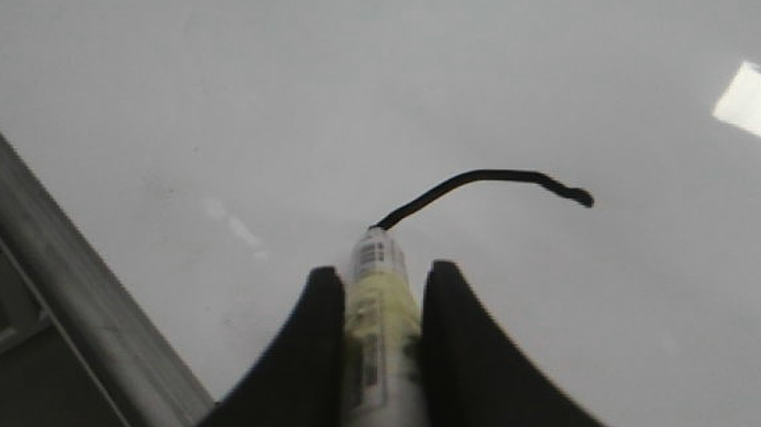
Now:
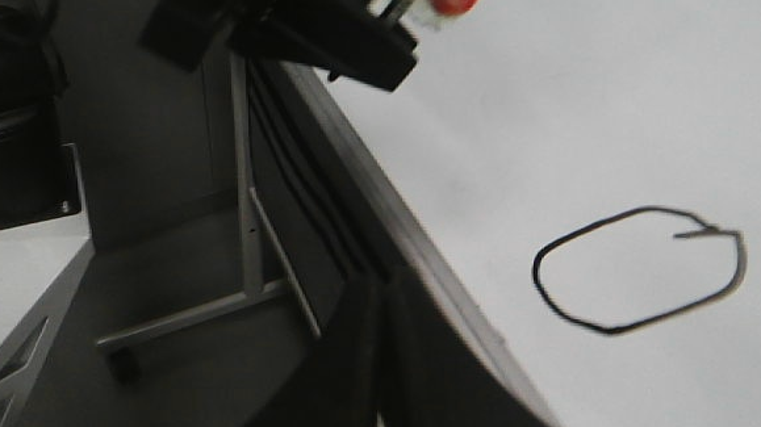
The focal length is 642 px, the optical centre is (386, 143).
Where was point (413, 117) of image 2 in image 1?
[76, 78]
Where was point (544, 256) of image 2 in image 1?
hidden
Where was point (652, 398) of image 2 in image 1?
out of view
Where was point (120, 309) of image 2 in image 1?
out of view
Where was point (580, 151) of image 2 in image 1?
[353, 98]
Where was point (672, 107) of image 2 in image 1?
[486, 1]
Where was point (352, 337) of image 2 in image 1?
on the gripper
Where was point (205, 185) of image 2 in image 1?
out of view
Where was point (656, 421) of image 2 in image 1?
out of view
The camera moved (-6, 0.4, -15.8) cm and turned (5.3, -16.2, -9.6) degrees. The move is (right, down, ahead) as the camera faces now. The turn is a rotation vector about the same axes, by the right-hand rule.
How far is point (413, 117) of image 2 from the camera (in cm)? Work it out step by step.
In image 1: (76, 78)
Lens distortion: small
With the camera's turn undone = (76, 78) rotated by (-5.3, 16.2, 9.6) degrees = (287, 109)
Parallax in x = 287 - 413 = -126 px
Pixels from centre = 287 - 386 = -99 px
Depth = (focal length * move right - pixels from centre * move ahead) / parallax = (642 * (-6) - (-99) * (-15.8)) / (-126) = (-3852 - 1564.2) / (-126) = -5416.2 / (-126) = 43.0 cm
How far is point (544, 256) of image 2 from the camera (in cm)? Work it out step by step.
In image 1: hidden, so can't triangulate
Depth: about 35.0 cm
